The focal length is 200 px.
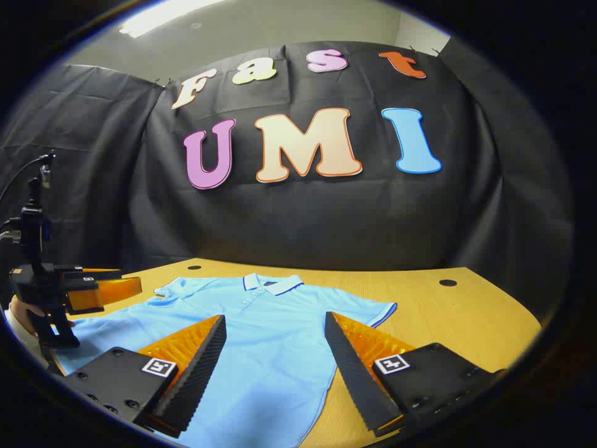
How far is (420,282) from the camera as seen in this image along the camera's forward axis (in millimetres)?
463

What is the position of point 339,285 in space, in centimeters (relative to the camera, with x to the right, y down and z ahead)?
(11.2, 18.4, 50.3)

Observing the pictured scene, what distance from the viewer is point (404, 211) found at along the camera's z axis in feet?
1.88

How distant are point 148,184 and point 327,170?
0.85m

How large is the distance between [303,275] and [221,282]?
250mm

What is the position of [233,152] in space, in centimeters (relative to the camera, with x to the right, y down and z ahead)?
(-24.3, -31.7, 69.1)

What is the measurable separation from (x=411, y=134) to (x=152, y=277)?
1040mm

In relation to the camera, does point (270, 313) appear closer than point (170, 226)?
Yes

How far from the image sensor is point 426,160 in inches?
21.37

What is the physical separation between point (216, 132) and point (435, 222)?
910 millimetres

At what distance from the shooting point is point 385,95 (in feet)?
1.85

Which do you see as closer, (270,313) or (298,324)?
(298,324)

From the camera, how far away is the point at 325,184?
2.064 feet

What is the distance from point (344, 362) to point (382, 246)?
22.28 inches

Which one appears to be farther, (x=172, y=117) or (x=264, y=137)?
(x=172, y=117)

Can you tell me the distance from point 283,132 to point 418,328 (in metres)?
0.75

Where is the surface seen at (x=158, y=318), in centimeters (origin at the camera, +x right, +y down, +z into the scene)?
(-26.7, 21.0, 27.1)

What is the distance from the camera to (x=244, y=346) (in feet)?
0.79

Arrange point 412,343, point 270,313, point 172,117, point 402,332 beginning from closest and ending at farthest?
point 412,343 < point 402,332 < point 270,313 < point 172,117

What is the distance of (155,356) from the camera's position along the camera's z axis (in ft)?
0.20

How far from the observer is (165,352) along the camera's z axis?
0.07 meters

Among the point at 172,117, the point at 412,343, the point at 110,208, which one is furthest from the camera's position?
the point at 172,117

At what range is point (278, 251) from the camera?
27.15 inches
